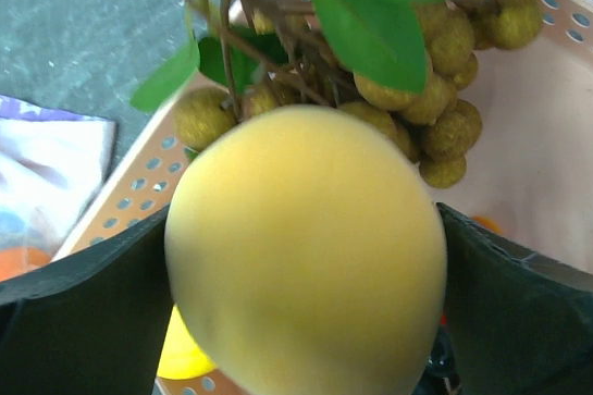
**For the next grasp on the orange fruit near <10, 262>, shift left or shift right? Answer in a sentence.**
For alignment with the orange fruit near <10, 262>, the direction of travel is left.

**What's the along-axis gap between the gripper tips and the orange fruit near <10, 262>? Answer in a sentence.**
The remaining forward travel before the fingers are even with the orange fruit near <10, 262> is 6.0 centimeters.

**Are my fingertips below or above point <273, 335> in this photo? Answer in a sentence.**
The fingertips appear above point <273, 335> in the photo.

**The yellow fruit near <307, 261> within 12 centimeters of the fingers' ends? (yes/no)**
Yes

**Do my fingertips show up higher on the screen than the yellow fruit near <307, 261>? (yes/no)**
Yes.

